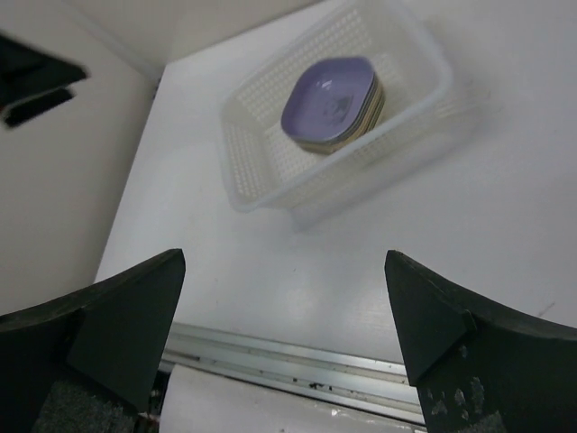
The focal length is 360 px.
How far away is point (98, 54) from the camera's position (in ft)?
3.09

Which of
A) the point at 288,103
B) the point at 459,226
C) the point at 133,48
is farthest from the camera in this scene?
the point at 133,48

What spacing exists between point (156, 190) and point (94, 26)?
501mm

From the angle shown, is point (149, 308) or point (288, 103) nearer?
point (149, 308)

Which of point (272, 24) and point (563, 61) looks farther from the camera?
point (272, 24)

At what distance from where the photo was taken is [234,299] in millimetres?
595

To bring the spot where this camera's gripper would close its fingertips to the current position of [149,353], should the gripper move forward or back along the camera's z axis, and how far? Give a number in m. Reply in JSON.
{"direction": "back", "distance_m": 0.034}

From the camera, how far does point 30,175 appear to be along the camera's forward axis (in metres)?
0.79

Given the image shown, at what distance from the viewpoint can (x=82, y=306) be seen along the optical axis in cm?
8.4

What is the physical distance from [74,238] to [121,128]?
0.33 m

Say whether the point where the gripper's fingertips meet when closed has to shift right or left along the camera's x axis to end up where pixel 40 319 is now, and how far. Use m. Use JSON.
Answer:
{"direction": "left", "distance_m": 0.048}

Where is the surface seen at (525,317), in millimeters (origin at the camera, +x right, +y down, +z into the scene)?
(52, 23, 79)

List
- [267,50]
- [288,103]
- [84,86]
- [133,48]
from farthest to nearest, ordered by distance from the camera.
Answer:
[133,48]
[84,86]
[267,50]
[288,103]

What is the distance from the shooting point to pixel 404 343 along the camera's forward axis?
0.12 meters

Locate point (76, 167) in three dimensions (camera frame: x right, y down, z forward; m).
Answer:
(-0.547, -0.116, 0.870)

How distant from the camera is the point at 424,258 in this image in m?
0.46

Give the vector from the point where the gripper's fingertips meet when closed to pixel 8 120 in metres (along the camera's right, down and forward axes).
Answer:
(-0.269, -0.108, 0.184)

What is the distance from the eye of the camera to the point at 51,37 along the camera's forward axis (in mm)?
846

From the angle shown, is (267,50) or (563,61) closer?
(563,61)

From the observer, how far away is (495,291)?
403mm

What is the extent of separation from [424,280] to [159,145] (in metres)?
0.89

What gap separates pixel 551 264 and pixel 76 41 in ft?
3.62

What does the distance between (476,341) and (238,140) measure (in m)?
0.60

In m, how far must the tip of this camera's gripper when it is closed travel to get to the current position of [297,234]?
0.42

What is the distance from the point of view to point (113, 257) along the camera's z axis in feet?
2.71

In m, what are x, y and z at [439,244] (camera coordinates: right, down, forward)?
(0.184, 0.040, 0.453)

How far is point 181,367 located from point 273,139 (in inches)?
17.14
